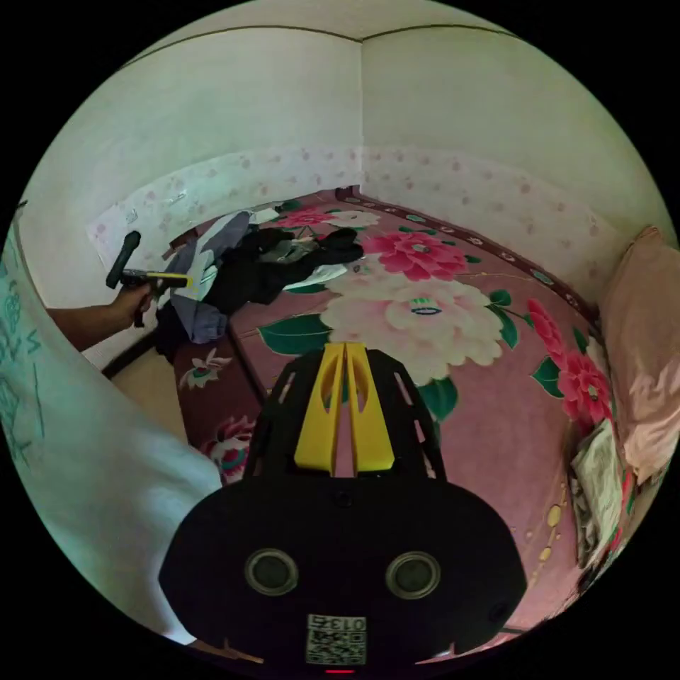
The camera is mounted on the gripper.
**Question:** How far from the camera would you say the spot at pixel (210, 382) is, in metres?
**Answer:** approximately 0.428 metres

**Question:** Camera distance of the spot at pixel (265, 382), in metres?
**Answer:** approximately 0.429 metres

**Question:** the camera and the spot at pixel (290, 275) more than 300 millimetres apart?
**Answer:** yes

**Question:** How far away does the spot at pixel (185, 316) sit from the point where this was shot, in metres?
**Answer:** approximately 0.493 metres

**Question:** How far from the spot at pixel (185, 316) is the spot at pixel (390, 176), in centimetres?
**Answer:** approximately 188.0 centimetres

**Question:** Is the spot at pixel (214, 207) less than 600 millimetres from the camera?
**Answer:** no

